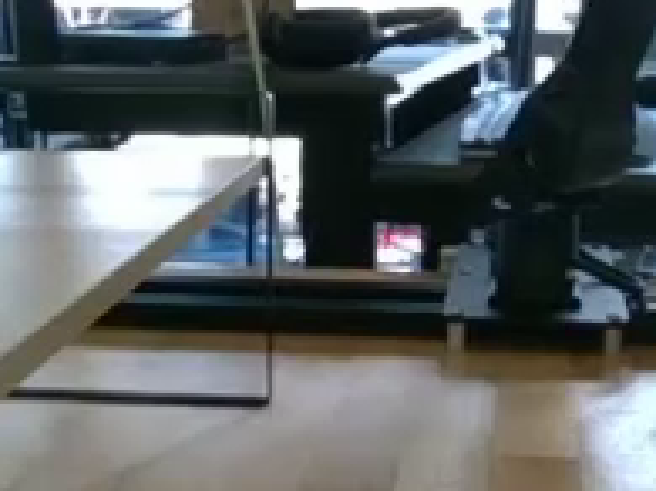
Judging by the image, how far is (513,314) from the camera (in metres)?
0.753

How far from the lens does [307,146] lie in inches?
42.44

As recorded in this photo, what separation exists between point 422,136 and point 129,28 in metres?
0.361

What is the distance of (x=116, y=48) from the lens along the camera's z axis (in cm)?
122.2

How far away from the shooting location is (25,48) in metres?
1.235

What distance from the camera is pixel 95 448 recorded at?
2.030ft

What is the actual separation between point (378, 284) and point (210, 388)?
0.190 m

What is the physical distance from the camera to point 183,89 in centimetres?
113.8

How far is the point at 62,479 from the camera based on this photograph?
0.580 metres

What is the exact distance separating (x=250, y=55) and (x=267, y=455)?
57.7 cm

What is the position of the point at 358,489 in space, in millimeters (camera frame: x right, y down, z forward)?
(16, 127, 558)

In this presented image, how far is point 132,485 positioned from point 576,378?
30.2 cm

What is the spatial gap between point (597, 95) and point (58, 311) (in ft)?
1.389

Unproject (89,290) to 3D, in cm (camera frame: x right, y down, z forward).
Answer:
(-8.0, 1.6, 37.4)

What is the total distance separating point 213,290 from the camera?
84.9 centimetres

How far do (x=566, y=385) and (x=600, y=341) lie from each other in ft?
0.217

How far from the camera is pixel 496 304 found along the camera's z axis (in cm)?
76.9

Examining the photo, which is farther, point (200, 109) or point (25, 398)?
point (200, 109)

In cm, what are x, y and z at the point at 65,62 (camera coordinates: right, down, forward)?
(-28.1, -19.4, 123.3)
